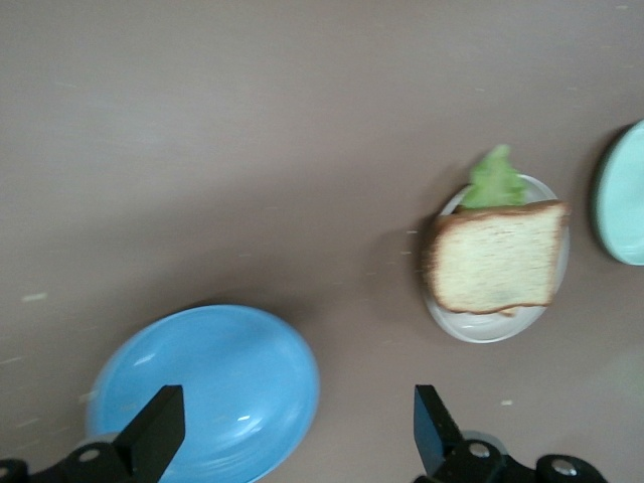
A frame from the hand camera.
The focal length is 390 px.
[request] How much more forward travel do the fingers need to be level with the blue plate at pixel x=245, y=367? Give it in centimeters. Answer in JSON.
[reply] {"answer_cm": 21.7}
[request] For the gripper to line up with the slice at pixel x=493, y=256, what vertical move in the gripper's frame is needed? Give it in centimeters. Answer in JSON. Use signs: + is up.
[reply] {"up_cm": 2.8}
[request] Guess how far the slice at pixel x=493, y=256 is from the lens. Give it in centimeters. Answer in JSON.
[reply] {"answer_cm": 42.4}
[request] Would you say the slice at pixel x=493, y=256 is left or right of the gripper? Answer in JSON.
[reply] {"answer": "right"}
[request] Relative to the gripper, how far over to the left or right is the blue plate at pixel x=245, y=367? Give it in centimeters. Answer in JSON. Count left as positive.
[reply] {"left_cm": 7.0}
